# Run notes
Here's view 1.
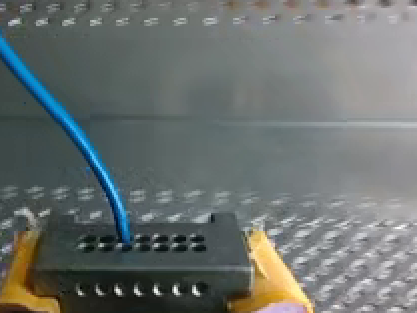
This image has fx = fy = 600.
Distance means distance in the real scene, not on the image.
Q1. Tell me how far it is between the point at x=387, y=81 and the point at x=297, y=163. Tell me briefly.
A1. Just about 7.9 cm.

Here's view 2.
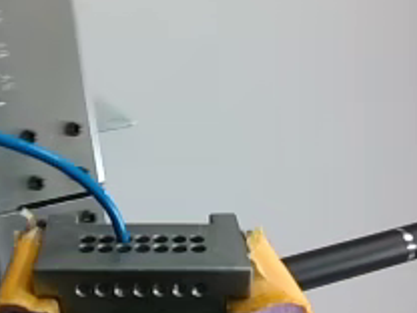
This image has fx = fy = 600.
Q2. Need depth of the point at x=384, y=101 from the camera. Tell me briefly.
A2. 51.7 cm or so.

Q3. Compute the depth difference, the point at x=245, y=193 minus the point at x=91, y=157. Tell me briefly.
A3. Around 8.6 cm, I think.

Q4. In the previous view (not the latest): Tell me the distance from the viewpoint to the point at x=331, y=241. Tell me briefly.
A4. Somewhere near 44.2 cm.

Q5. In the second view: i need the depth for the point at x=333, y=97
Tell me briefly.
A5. Approximately 49.7 cm.

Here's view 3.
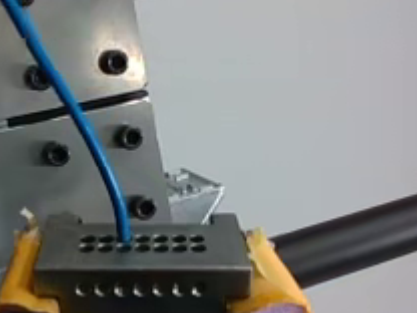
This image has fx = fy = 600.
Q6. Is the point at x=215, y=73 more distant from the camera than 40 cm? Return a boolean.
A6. true

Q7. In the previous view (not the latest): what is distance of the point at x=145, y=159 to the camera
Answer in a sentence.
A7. It's 43.9 cm away.

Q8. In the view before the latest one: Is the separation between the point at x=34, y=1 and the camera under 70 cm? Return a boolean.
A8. true

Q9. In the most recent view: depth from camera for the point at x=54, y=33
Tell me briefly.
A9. Estimated at 22.1 cm.

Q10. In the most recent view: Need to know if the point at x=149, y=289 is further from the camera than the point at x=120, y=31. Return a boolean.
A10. false

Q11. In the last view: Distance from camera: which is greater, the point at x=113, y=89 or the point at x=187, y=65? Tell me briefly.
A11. the point at x=187, y=65

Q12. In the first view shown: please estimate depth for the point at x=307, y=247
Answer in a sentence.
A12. The camera is 44.4 cm from the point at x=307, y=247.

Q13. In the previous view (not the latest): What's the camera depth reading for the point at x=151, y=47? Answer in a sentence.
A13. It's about 43.0 cm away.

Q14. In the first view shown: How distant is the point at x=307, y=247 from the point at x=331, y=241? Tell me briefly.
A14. Looks like 1.7 cm.

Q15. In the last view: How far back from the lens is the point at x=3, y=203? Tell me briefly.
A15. Roughly 22.1 cm.

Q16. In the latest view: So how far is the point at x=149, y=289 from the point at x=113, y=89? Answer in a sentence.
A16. The distance is about 13.5 cm.

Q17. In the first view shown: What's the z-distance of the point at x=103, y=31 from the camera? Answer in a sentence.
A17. It's 42.2 cm away.

